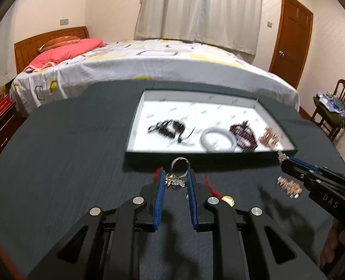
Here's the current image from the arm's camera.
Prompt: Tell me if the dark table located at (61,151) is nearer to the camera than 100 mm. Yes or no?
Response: No

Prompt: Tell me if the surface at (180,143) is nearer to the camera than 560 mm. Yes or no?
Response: Yes

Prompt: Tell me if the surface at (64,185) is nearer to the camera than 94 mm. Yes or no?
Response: No

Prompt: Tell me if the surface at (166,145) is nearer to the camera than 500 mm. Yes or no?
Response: Yes

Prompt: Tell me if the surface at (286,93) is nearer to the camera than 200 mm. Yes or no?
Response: No

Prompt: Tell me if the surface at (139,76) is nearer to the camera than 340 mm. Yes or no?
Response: No

